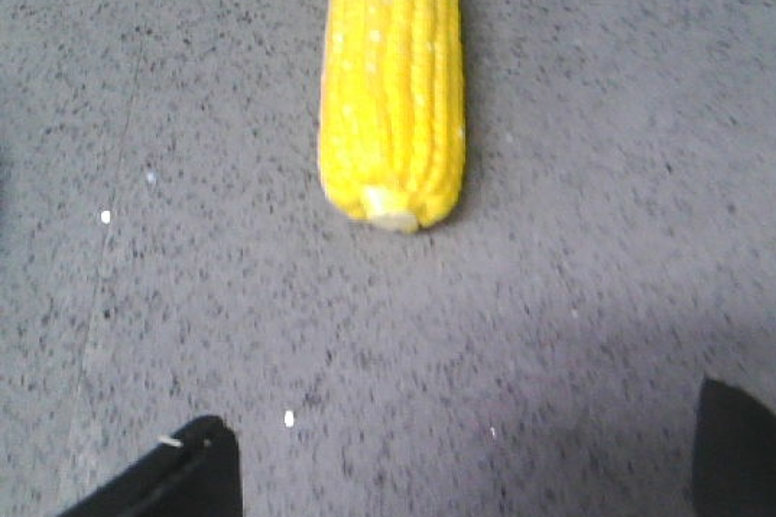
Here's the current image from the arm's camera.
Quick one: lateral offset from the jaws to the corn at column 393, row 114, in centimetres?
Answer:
left by 2.5 cm
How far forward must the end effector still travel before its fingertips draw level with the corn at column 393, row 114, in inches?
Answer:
5.5 in
